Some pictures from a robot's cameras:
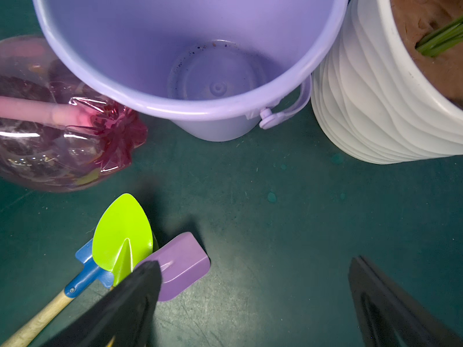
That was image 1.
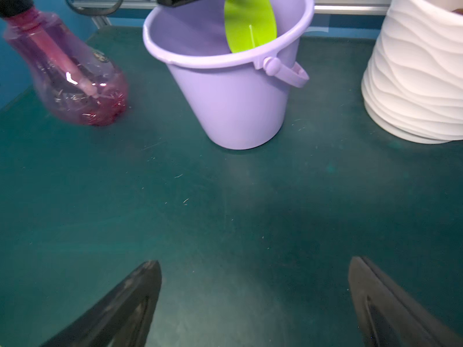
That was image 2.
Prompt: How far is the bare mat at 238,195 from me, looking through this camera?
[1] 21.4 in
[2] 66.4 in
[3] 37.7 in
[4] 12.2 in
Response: [4] 12.2 in

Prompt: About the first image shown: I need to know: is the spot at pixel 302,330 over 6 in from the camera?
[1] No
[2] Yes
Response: [2] Yes

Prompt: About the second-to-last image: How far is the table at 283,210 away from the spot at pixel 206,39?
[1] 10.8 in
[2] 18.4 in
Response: [1] 10.8 in

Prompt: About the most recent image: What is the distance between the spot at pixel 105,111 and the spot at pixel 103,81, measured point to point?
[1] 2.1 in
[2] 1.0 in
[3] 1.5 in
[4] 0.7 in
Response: [1] 2.1 in

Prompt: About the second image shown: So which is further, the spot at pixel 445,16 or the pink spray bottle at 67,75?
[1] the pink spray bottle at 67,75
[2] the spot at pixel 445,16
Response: [1] the pink spray bottle at 67,75

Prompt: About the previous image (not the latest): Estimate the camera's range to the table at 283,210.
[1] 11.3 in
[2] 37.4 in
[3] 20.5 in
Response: [1] 11.3 in

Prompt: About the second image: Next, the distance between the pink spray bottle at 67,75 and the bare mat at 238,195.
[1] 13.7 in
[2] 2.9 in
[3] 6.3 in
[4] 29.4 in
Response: [1] 13.7 in

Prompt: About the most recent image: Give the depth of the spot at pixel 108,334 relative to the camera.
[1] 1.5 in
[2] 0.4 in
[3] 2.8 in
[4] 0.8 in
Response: [3] 2.8 in

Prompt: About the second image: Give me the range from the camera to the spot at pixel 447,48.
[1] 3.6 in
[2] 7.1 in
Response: [2] 7.1 in

